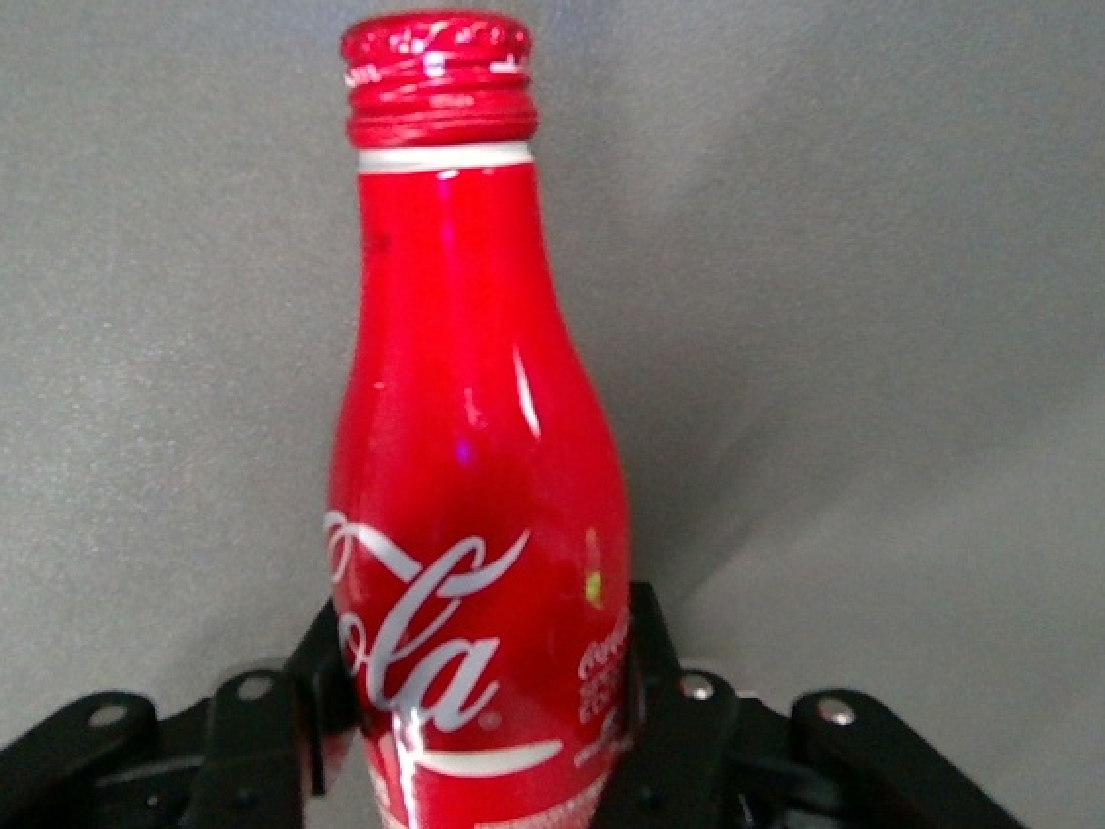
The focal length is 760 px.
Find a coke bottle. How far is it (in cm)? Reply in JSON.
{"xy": [475, 524], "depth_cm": 10.7}
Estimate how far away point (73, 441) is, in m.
0.15
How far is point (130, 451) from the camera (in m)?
0.15
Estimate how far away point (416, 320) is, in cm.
10.6
